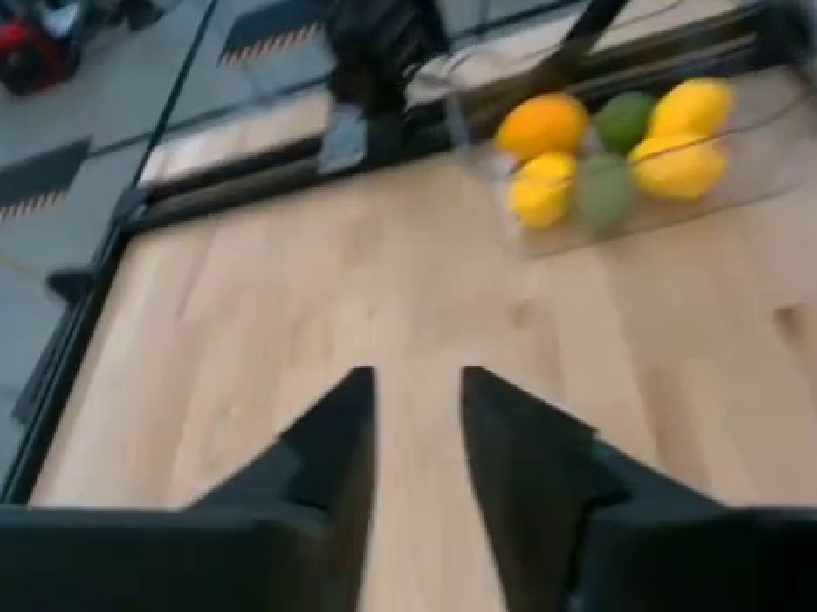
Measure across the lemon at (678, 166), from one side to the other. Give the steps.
True span ≈ 5.1 cm
Edges: (678, 135), (678, 199)
Apparent span = 199 - 135 = 64 px
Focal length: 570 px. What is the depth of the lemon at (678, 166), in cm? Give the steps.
Depth = focal length · true span / apparent span = 570 · 5.1 / 64 = 45.4 cm
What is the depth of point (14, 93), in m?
4.081
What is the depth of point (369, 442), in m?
0.086
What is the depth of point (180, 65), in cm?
329.9
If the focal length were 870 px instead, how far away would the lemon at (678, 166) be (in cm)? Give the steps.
Depth = focal length · true span / apparent span = 870 · 5.1 / 64 = 69.3 cm
